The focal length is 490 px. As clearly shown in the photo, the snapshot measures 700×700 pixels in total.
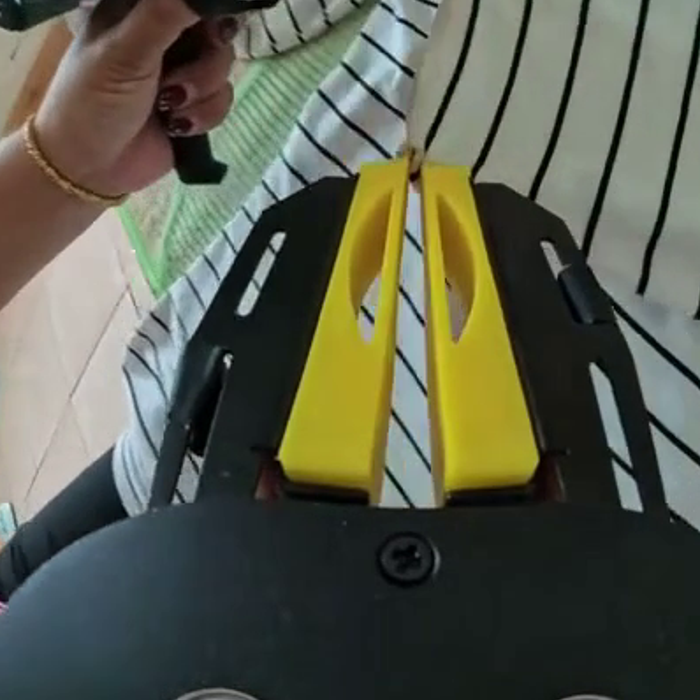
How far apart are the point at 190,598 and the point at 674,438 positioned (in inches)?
6.96

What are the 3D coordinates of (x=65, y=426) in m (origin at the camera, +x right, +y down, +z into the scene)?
(-1.022, 0.338, 1.691)

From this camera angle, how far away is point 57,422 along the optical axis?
1.745 m

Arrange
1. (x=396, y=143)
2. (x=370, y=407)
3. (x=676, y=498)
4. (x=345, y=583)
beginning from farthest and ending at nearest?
(x=396, y=143) > (x=676, y=498) > (x=370, y=407) > (x=345, y=583)

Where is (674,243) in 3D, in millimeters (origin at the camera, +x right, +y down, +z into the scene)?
(120, -32, 155)

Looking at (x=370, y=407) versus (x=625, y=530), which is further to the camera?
(x=370, y=407)

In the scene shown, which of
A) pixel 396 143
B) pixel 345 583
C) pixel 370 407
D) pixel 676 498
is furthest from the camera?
pixel 396 143

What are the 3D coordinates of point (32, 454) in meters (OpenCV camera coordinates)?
(-1.320, 0.528, 1.907)

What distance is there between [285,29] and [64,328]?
1.817m

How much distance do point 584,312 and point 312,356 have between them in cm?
4.7

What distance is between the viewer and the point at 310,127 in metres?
0.257

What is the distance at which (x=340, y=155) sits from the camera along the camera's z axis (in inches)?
9.77

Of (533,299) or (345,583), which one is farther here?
(533,299)

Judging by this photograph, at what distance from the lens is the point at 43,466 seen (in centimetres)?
182.9

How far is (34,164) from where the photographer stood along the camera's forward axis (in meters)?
0.190

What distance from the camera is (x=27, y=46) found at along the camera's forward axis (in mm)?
1780

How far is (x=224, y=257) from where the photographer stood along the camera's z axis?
0.298m

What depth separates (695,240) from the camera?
0.150m

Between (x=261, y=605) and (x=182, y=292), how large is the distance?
290 mm

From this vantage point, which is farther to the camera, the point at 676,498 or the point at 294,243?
the point at 676,498

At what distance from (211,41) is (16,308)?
2.484 m

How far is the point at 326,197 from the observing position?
100mm

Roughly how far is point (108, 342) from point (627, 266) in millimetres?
1616
